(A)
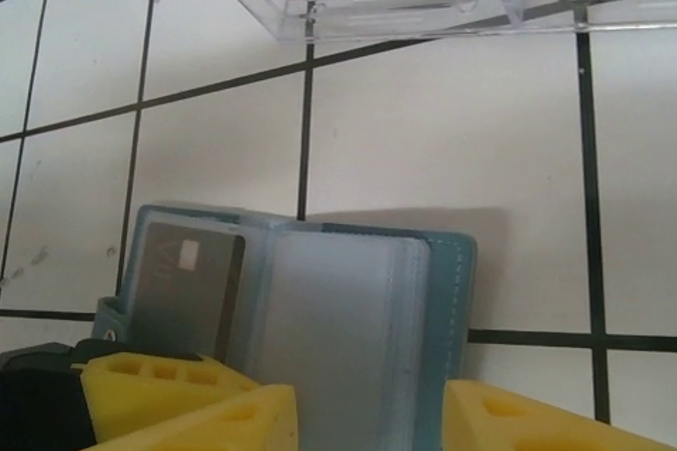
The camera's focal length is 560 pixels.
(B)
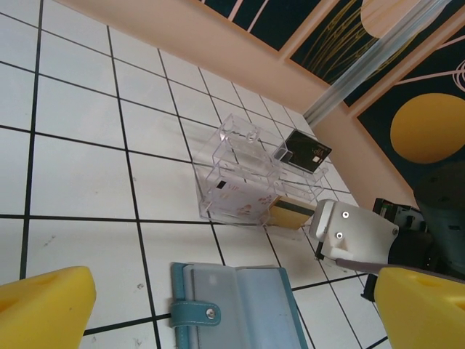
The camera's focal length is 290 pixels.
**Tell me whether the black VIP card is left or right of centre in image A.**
left

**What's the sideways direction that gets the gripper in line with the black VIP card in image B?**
right

